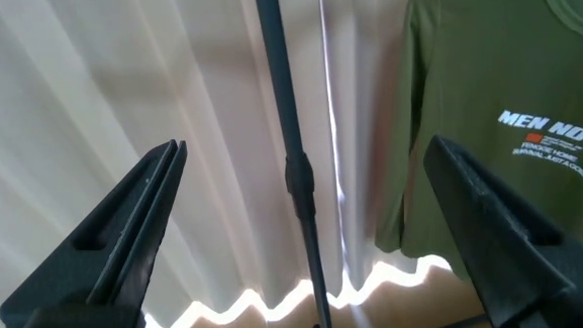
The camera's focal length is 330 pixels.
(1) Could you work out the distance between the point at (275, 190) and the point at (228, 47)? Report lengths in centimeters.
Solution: approx. 32.0cm
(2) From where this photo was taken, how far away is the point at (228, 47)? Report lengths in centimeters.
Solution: approx. 49.6cm
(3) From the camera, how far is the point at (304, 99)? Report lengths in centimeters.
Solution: approx. 53.0cm
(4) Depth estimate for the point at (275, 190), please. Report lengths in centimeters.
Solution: approx. 70.6cm
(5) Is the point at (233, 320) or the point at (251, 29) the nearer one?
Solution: the point at (251, 29)
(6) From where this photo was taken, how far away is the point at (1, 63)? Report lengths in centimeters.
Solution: approx. 45.6cm
